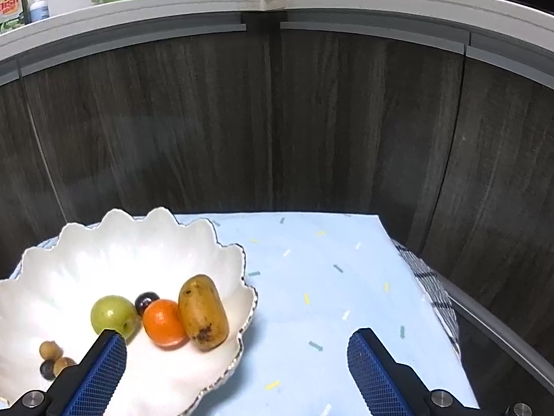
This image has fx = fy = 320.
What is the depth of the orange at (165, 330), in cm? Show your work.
Real size ≈ 4.6 cm
Edge pixels: (156, 300), (170, 347)
Size in pixels = sqrt((170 - 156)^2 + (347 - 300)^2) = 49 px
Depth = focal length * real size / size in pixels = 320 * 4.6 / 49 = 30.0 cm
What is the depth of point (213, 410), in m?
0.254
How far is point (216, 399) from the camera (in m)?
0.263
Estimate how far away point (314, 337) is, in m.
0.306
